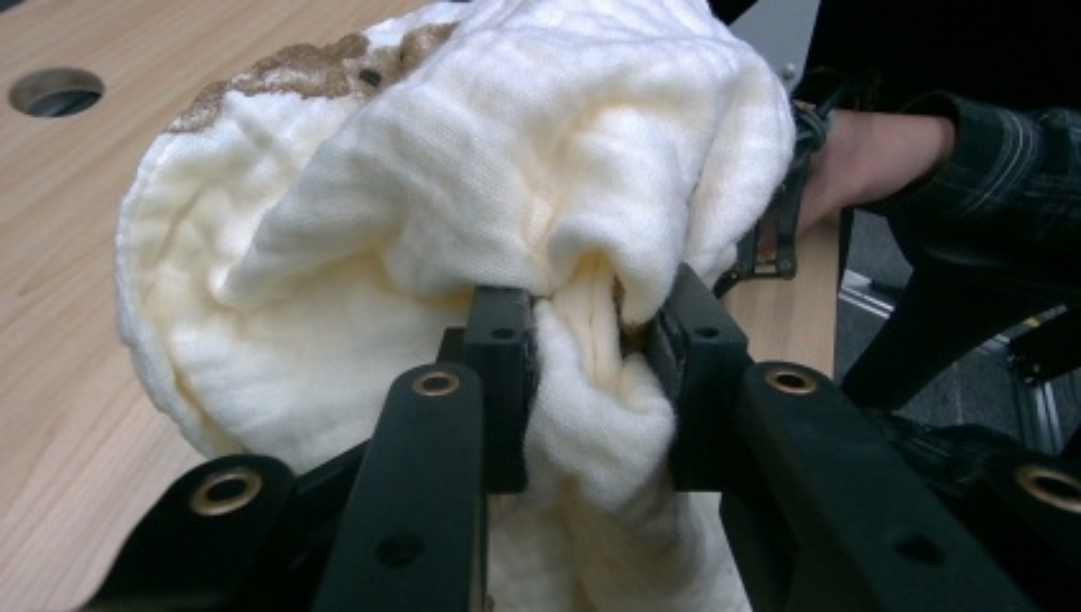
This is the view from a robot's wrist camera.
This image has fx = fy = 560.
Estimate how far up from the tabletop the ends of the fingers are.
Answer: ~174mm.
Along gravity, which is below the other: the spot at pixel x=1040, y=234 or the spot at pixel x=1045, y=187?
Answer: The spot at pixel x=1040, y=234.
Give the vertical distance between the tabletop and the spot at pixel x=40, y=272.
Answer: ~0mm.
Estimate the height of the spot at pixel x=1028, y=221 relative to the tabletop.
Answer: ~69mm.
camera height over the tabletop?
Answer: ~265mm.
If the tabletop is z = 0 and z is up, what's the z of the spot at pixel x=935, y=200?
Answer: ~65mm.
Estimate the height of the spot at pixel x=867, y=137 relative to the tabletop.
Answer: ~94mm.
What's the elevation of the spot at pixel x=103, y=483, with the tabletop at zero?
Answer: ~0mm.
